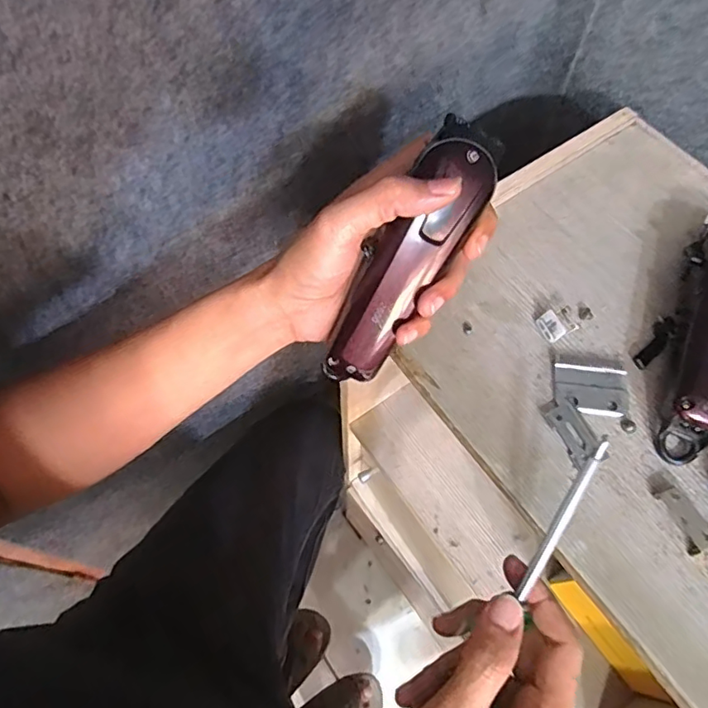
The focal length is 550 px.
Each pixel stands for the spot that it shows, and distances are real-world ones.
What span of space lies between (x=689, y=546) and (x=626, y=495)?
0.134 feet

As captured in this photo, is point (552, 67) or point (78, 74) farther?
point (552, 67)

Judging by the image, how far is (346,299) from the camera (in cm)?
32.7

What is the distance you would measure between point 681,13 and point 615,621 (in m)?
0.443

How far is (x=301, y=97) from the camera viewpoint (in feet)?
1.390

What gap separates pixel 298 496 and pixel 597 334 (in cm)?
44.0

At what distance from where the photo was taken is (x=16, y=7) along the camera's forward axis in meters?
0.273

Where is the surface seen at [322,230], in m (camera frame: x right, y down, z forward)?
(-0.016, -0.064, 0.284)

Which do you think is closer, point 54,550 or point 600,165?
point 600,165

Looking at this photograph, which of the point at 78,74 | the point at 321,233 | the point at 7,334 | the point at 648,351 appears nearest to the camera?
the point at 321,233

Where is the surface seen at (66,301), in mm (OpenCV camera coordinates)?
(-226, -41, 434)

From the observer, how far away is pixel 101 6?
11.59 inches

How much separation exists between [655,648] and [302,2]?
1.449 ft

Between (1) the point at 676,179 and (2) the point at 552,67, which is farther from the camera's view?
(2) the point at 552,67

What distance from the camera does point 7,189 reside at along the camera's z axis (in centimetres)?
33.8

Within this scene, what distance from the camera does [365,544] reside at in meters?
1.164

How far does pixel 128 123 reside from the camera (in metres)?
0.356

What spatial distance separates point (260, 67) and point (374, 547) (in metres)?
0.987

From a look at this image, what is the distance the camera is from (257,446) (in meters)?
0.717

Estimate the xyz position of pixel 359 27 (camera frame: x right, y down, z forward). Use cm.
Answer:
(0.4, -24.4, 41.0)

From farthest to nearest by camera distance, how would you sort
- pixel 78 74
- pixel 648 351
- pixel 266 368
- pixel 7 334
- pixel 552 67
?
pixel 266 368
pixel 552 67
pixel 7 334
pixel 648 351
pixel 78 74

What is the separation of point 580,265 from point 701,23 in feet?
0.701

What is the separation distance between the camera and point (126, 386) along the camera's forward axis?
358 millimetres
